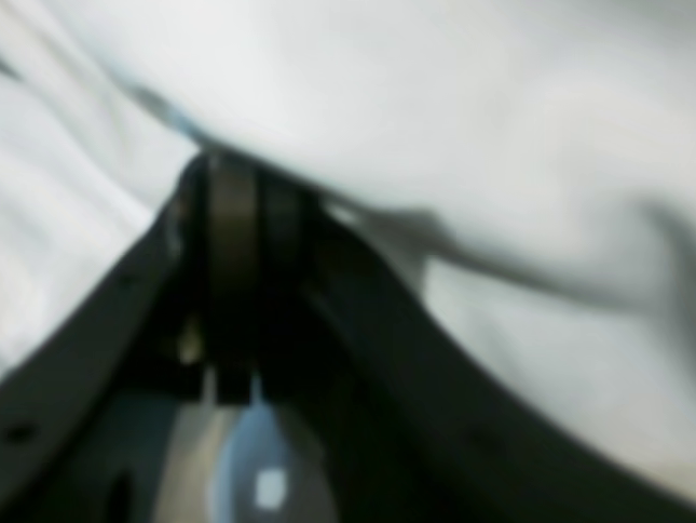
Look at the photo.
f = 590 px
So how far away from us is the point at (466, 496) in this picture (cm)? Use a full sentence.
In camera coordinates, the point at (466, 496) has a depth of 5.6cm.
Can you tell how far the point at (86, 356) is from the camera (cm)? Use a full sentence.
The point at (86, 356) lies at roughly 6.6cm from the camera.
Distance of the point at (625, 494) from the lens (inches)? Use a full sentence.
The distance between the lens and the point at (625, 494) is 2.3in.
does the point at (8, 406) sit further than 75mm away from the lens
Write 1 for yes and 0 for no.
0
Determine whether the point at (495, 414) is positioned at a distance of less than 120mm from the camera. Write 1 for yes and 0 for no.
1
